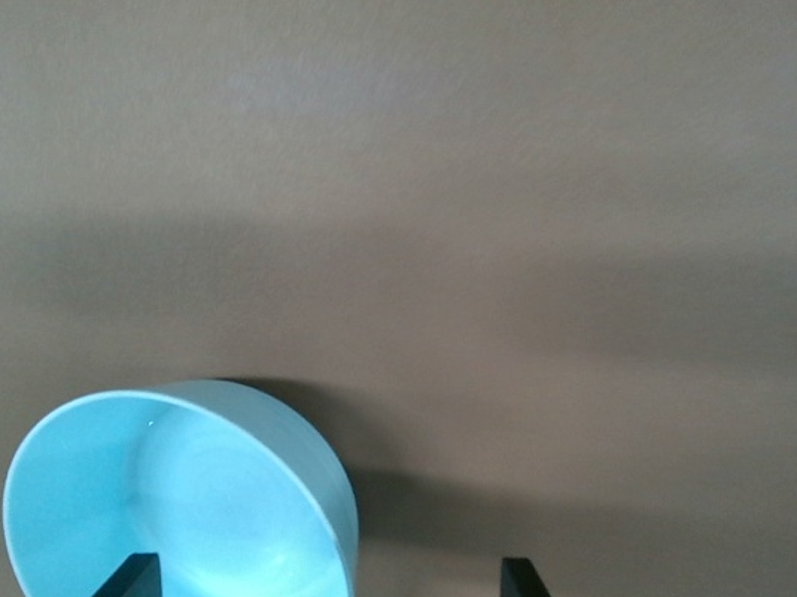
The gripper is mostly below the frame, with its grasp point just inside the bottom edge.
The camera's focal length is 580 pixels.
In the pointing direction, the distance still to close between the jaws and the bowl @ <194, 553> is 61 mm.
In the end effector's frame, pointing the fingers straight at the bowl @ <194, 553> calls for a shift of 60 mm left and 24 mm down.
